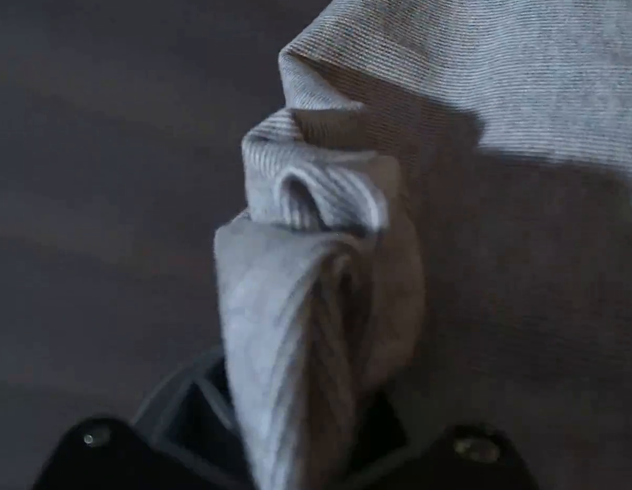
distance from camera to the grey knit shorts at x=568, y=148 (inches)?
5.8 inches, roughly.
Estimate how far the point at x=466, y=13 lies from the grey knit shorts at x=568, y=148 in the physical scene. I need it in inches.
It's about 2.1 inches.
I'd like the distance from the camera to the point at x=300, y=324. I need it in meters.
0.076 meters or so.
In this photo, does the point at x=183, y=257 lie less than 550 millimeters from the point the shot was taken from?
no
